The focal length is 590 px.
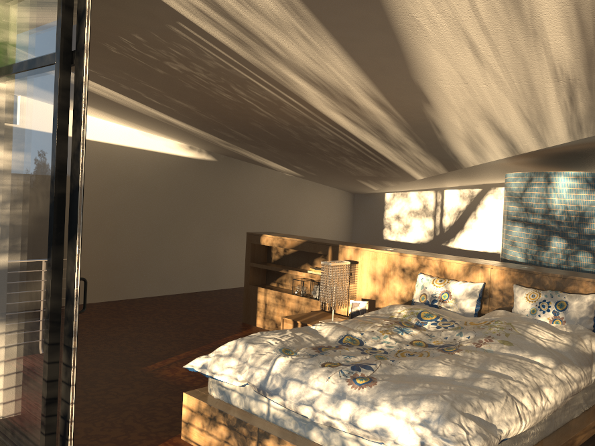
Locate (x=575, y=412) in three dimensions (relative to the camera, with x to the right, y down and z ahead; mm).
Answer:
(1544, 1060, 3204)

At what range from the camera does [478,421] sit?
248 cm

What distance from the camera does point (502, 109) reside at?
3942 millimetres

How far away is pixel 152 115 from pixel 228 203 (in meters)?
2.34

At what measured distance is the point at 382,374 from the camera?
2.87m

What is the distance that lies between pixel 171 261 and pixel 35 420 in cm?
493

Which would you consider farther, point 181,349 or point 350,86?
point 181,349

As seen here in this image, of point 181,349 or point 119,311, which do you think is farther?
point 119,311

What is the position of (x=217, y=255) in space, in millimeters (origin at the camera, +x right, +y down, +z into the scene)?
(-1102, 448, 8361)

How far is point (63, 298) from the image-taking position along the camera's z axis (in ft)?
9.51

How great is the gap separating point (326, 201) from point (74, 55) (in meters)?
7.15

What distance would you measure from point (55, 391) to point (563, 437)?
251cm

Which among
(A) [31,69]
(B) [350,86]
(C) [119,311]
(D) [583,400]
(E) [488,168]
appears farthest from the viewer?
(C) [119,311]

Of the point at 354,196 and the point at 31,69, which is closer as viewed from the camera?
the point at 31,69

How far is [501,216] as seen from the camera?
27.1 feet

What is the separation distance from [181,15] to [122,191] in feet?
14.3

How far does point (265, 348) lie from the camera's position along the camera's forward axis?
3.26m

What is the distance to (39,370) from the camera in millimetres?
2945

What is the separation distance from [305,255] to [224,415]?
3.01m

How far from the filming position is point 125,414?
3828 mm

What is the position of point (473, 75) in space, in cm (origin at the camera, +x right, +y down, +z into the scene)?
(103, -87, 339)

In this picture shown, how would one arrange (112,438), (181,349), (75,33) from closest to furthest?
1. (75,33)
2. (112,438)
3. (181,349)

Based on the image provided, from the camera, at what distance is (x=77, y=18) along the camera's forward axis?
2791 mm
